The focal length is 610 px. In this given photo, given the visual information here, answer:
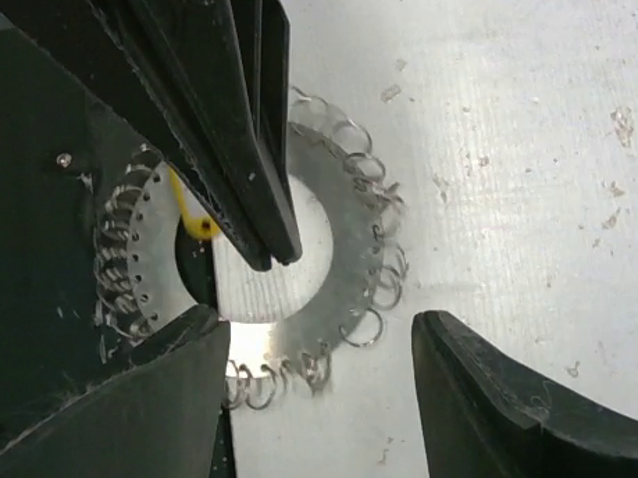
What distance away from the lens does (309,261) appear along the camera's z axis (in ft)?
1.067

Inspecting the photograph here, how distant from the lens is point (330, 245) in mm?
325

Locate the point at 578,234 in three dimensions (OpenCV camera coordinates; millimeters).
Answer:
(134, -2, 308)

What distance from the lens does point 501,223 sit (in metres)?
0.314

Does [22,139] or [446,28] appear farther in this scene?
[22,139]

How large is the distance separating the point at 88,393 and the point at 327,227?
0.793 ft

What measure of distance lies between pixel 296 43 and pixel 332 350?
0.172 m

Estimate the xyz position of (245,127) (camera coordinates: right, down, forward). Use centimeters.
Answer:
(-1.8, -2.7, 14.7)

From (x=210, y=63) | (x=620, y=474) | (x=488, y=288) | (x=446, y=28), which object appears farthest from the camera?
(x=446, y=28)

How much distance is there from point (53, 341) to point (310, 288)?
0.148m

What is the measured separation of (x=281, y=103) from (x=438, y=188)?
0.157 meters

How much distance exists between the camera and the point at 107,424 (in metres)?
0.078

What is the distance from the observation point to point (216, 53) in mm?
136

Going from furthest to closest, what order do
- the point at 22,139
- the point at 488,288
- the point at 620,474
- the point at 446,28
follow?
the point at 22,139 → the point at 446,28 → the point at 488,288 → the point at 620,474

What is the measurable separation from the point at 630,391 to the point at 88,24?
11.42 inches

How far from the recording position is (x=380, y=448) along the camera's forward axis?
30.8cm

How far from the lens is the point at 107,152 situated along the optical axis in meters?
0.348

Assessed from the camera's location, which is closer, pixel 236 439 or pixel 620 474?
pixel 620 474

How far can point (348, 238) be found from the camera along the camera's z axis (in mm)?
324

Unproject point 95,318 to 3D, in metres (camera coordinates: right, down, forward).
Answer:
(-0.124, 0.044, 0.336)

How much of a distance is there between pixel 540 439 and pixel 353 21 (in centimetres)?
30.8

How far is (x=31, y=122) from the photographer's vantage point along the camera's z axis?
1.169ft

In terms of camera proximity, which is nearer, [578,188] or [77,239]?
[578,188]
